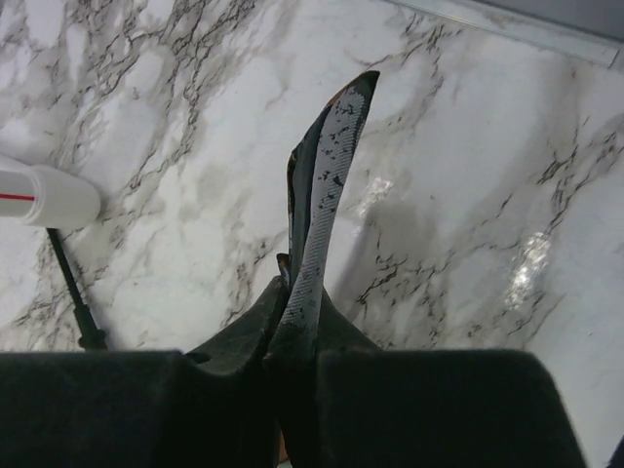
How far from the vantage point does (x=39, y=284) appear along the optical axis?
10.79 inches

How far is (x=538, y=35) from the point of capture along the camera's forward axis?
0.189 metres

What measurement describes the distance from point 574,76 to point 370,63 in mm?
101

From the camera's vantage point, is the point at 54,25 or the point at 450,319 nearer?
the point at 450,319

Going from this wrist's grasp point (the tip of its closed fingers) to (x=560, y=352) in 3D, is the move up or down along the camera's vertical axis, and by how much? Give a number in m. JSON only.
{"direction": "down", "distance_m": 0.037}

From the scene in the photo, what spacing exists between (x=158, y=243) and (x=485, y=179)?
0.650 feet

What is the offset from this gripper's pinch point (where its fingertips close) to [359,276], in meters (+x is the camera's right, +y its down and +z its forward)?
(0.030, 0.002, 0.061)

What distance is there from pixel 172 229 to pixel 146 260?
0.028m

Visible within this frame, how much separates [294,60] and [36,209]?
169 millimetres

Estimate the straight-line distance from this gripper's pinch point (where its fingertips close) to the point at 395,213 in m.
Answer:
0.081

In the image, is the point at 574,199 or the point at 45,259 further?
the point at 45,259

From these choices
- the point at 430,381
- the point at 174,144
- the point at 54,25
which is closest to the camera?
the point at 430,381

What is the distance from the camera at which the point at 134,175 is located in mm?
253

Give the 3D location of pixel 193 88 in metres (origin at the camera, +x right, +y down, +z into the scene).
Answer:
(-0.077, -0.094, 0.241)

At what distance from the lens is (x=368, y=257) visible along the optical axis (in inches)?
8.24

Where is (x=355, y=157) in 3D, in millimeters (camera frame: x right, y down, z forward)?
(22, -44, 212)

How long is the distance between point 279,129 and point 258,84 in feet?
0.103

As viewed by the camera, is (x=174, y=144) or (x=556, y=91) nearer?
(x=556, y=91)

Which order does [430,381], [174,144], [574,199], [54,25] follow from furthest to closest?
[54,25], [174,144], [574,199], [430,381]

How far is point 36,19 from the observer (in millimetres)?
276

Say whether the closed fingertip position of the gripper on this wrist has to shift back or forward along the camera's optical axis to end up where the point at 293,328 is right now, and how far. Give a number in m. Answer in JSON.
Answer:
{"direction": "back", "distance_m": 0.061}

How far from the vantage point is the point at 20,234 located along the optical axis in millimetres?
279

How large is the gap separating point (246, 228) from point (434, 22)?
0.154m

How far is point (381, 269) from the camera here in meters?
0.207

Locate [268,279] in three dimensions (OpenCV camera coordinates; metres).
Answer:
(-0.027, 0.025, 0.226)

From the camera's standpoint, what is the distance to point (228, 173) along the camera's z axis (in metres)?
0.234

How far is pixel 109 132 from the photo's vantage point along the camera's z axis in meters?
0.258
